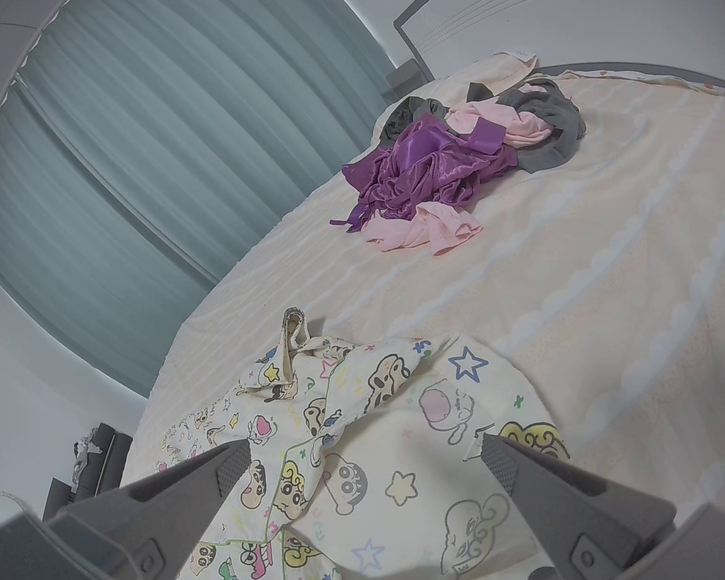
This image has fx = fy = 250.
depth reading for the point at [541, 405]:
4.0 inches
the point at [253, 132] depth from viewpoint:
46.6 inches
distance from camera to the point at [404, 236]:
12.4 inches
line length the point at [511, 403] to the point at [404, 236]:
9.4 inches
the point at [453, 477] depth:
4.6 inches
estimated depth of the point at [511, 403]:
4.6 inches
the point at [539, 231] depth from viewpoint:
8.0 inches
the point at [364, 229] z distance from camera:
16.1 inches
